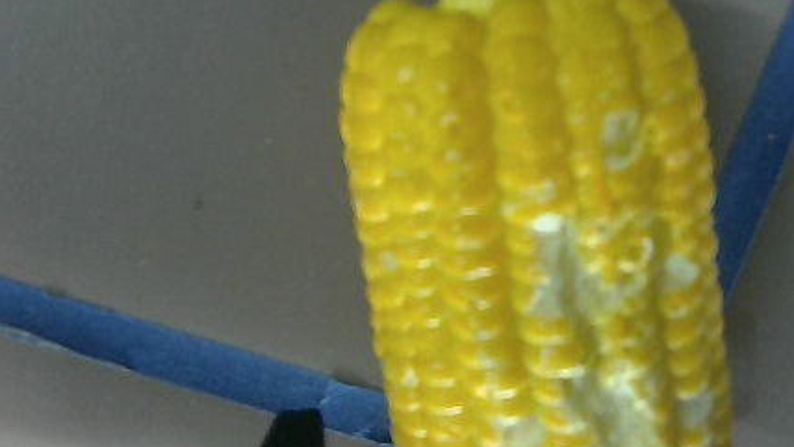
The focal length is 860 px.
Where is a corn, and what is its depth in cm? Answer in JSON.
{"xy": [524, 125], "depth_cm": 10.4}
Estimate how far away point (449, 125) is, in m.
0.106
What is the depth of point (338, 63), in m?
0.147
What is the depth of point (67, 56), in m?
0.144
